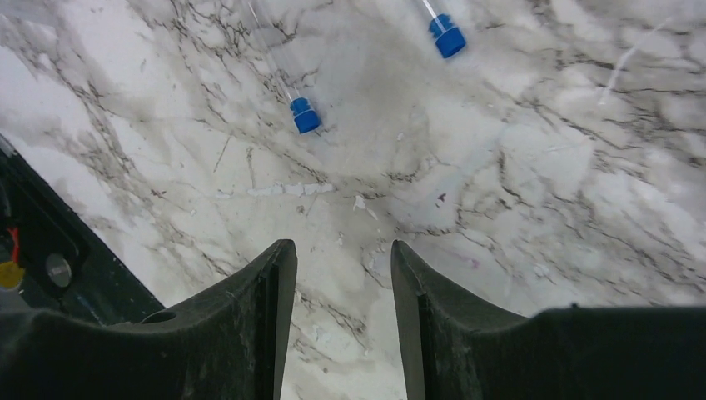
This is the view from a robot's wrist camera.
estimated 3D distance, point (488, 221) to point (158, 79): 23 cm
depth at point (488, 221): 18 cm
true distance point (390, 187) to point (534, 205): 7 cm
